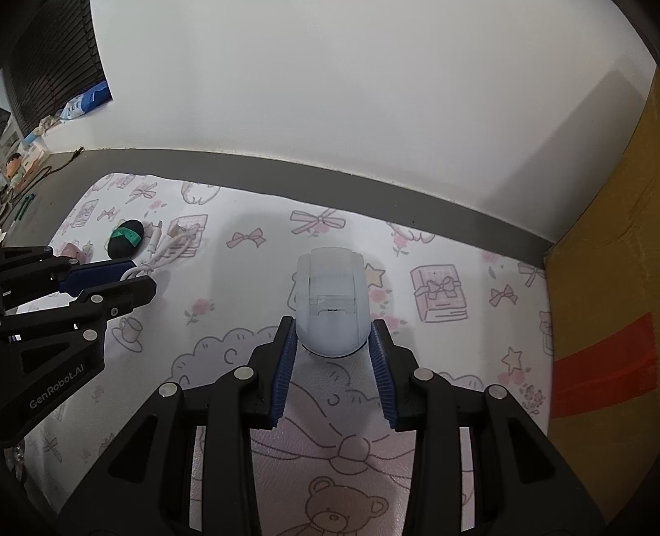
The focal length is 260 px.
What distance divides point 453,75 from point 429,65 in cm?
1.7

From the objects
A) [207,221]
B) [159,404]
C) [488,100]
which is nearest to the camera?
[159,404]

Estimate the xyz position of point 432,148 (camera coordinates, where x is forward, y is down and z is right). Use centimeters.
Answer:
(17.1, -9.2, 7.9)

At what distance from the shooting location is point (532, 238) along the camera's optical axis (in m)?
0.187

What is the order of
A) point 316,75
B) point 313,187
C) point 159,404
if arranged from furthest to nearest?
point 313,187 → point 316,75 → point 159,404

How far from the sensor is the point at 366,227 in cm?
18.4

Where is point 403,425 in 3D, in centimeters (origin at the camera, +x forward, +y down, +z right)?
(6.4, 4.7, 2.2)

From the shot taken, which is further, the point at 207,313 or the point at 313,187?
the point at 313,187

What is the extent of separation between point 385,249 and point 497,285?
9.1cm

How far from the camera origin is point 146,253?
0.553 feet

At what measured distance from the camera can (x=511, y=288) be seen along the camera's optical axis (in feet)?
0.522

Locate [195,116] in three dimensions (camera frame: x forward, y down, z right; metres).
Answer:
(0.202, -0.154, -0.138)

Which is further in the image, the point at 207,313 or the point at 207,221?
the point at 207,221

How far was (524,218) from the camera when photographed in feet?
0.607

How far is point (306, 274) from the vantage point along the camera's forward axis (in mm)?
134

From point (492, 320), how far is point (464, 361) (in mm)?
38

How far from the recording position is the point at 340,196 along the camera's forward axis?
201 millimetres

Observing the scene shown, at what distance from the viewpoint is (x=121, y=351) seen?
12.6 cm

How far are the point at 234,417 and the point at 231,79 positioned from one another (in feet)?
0.759

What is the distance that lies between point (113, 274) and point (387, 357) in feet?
0.565

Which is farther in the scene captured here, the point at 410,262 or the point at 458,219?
the point at 458,219

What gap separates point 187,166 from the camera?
8.87 inches
